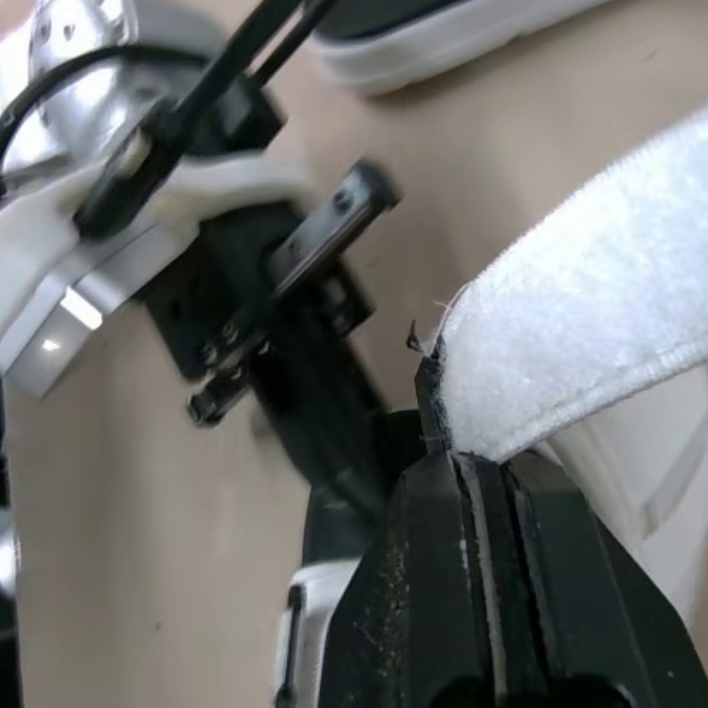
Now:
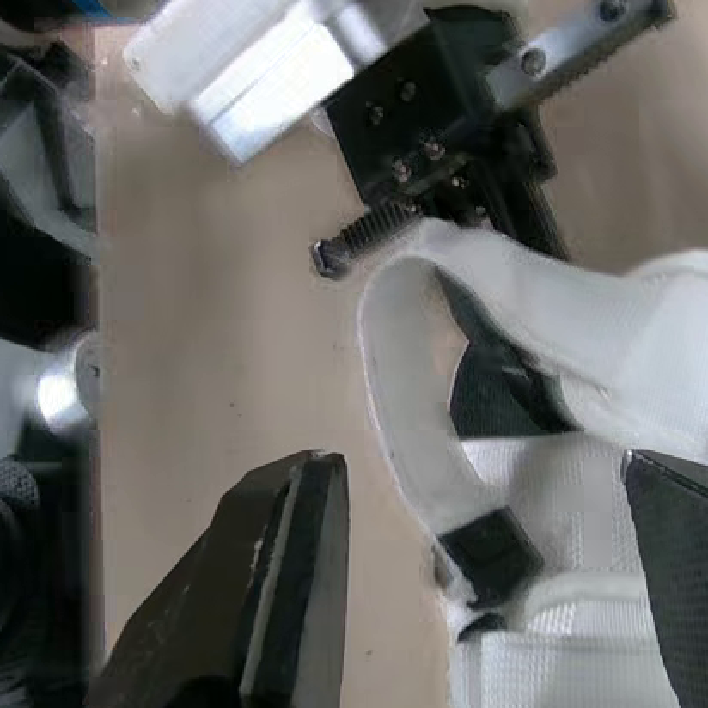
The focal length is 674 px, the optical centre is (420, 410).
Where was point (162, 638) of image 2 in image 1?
on the gripper
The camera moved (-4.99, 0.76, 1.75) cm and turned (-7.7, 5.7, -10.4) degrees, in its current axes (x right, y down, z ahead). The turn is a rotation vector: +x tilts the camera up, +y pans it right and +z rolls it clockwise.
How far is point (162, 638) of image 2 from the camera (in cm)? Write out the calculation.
In image 1: it moves with the camera, so can't triangulate
Estimated depth ≈ 6.1 cm
